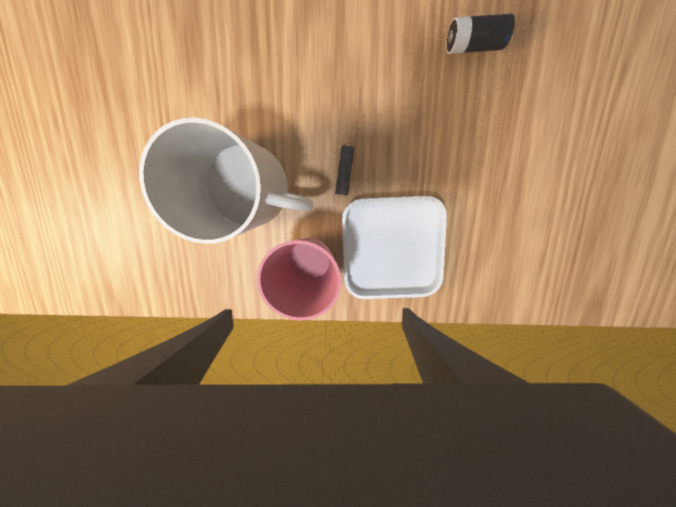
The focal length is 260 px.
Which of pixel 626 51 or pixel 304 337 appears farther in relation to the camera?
pixel 304 337

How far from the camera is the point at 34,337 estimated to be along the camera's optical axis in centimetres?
130.4

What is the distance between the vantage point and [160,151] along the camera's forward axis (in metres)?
0.199

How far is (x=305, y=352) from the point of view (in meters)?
1.297

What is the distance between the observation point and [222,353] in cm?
130.7

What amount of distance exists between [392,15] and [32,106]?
1.262 feet

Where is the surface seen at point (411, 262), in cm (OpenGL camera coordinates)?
(8.7, -1.1, -30.1)

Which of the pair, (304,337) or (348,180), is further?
(304,337)

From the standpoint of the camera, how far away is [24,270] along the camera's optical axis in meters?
0.316

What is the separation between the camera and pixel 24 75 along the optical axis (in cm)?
26.4

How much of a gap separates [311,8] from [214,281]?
12.03 inches

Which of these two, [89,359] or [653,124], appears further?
[89,359]

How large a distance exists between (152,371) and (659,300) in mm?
503

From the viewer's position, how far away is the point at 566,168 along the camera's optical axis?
276 mm

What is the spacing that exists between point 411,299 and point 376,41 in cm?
27.8

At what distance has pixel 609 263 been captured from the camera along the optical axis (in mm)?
300

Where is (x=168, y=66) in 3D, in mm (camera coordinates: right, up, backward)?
(-172, 191, -260)
